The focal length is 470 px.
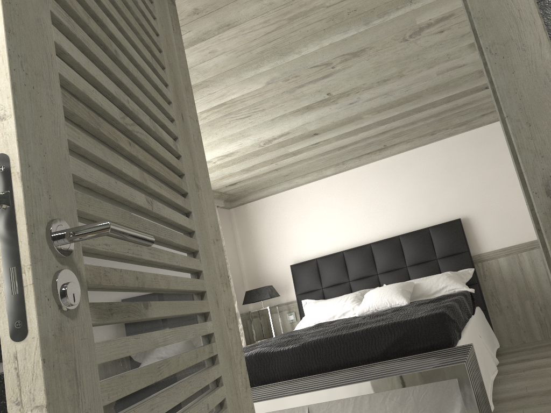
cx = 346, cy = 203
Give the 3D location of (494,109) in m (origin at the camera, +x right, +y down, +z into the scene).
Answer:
(1.83, -1.15, 5.79)

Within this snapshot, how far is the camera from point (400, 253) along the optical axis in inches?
238

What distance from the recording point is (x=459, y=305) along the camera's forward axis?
155 inches

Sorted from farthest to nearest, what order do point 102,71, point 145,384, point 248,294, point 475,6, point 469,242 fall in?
point 248,294 → point 469,242 → point 475,6 → point 102,71 → point 145,384

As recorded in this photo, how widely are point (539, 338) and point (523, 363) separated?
109 cm

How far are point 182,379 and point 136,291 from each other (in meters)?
0.29

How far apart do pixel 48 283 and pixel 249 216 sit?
6.36m

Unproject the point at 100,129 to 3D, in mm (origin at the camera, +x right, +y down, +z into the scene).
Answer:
(-513, -153, 983)

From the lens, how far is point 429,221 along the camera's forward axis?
240 inches

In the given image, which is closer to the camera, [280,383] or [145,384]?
[145,384]

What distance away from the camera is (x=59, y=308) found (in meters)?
0.70

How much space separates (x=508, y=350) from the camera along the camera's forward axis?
17.7ft

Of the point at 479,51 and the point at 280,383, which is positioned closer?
the point at 479,51

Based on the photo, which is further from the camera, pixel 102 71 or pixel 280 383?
pixel 280 383

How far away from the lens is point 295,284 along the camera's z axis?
255 inches

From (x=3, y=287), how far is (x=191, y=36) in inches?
102

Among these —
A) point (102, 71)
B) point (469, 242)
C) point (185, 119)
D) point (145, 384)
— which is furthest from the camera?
point (469, 242)

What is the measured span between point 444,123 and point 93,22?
5.11 m

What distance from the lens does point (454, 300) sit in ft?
12.9

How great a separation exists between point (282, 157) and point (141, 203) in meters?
4.53

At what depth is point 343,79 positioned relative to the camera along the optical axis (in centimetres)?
398

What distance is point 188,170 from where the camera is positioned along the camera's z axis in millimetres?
1617

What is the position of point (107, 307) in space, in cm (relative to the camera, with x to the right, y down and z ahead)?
(-42, 19, 84)
